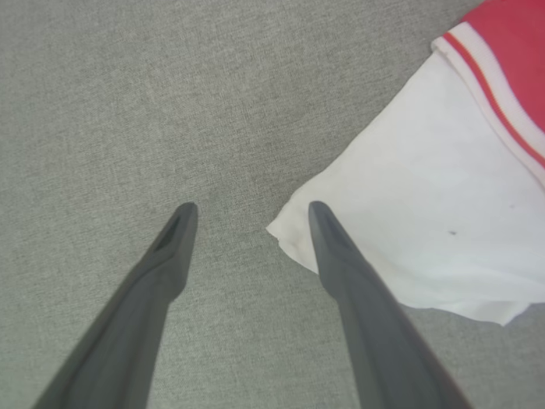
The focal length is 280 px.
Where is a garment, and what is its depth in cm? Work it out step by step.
Position in the image: (477, 189)
Edge pixels: (453, 29), (453, 311)
Size in pixels = 311 - 29 = 282 px
True size ~ 14.0 cm
Distance = focal length * true size / size in pixels = 280 * 14.0 / 282 = 13.9 cm
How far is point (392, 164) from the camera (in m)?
0.142
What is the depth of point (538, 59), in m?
0.127
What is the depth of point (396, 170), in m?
0.141
